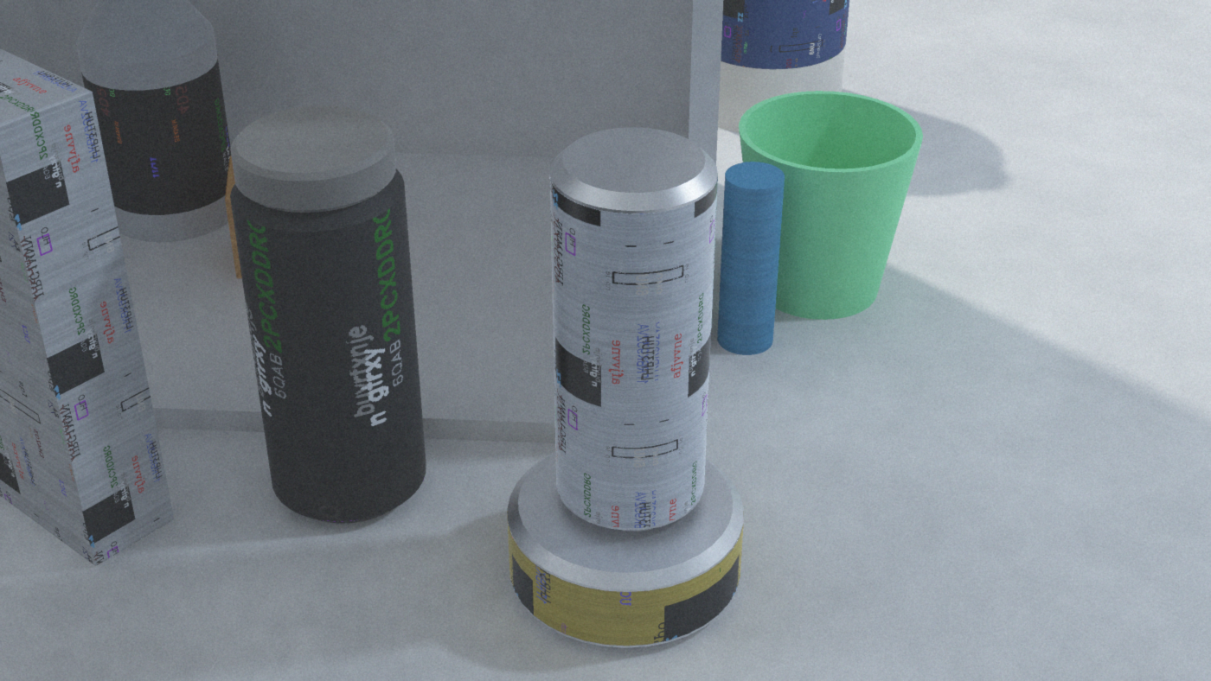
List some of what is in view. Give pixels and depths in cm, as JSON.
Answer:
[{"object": "can", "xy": [623, 568], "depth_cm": 54.6}, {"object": "cylinder", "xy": [750, 257], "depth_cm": 68.8}]

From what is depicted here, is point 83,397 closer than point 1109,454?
Yes

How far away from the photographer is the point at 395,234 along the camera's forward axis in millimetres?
563

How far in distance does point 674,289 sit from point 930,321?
0.266 meters

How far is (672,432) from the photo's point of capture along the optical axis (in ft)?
1.763

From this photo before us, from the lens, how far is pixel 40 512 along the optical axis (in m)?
0.611

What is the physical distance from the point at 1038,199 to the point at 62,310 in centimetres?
50.7

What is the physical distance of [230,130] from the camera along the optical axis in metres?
0.857

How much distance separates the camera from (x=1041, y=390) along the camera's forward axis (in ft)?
2.276

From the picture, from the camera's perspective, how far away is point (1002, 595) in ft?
1.922

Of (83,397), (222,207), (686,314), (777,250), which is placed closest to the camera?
(686,314)

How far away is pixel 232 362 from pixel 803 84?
363 mm

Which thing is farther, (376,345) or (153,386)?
(153,386)

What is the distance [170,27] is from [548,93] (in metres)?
0.197

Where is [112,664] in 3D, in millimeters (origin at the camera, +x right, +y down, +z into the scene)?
(-170, 112, 557)

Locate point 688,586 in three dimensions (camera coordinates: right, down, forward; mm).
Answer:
(28, 84, 549)

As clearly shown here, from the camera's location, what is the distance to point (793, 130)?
0.755 metres

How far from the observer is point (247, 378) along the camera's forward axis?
68.2 cm
